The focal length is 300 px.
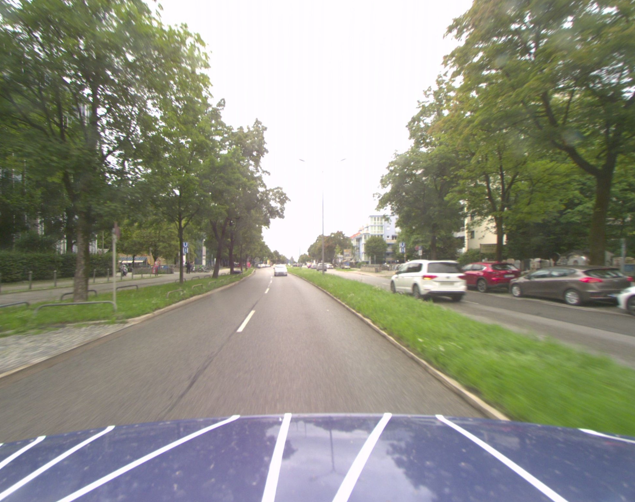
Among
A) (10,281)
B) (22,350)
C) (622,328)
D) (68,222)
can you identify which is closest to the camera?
(22,350)

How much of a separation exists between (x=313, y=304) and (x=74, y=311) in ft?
25.9

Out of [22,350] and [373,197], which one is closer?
[22,350]

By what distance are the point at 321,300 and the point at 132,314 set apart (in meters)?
7.22

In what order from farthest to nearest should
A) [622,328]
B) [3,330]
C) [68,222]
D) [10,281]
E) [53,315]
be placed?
1. [68,222]
2. [10,281]
3. [622,328]
4. [53,315]
5. [3,330]

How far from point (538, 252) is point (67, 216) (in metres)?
47.8

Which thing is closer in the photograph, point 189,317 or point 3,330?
point 3,330

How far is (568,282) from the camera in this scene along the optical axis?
1191 cm

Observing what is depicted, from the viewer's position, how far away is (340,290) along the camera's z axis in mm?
13291

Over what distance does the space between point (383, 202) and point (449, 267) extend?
18882 mm

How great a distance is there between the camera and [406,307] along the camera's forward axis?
7796mm

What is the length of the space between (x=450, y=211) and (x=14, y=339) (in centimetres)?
2689

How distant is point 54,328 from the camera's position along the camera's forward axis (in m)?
6.74

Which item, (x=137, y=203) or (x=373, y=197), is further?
(x=373, y=197)

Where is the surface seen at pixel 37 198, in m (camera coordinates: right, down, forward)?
(-18.86, -3.50, 18.17)

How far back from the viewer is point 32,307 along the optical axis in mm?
9257

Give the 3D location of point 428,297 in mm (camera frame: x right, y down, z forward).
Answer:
(3976, 1730, 11248)

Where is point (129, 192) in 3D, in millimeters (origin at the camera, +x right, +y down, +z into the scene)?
(-6083, -1855, 9000)

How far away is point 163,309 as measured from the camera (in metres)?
9.76

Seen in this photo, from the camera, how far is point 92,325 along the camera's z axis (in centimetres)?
719

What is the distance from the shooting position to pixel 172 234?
53763mm

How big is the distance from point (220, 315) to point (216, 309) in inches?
52.0

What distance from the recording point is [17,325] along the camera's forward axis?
253 inches
